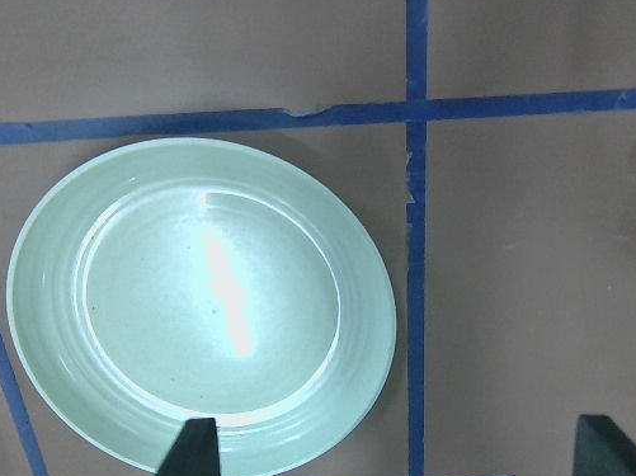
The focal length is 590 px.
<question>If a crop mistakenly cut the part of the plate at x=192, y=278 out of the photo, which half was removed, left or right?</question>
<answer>Left.</answer>
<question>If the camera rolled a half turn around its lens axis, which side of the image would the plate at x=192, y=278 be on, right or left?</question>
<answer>Right.</answer>
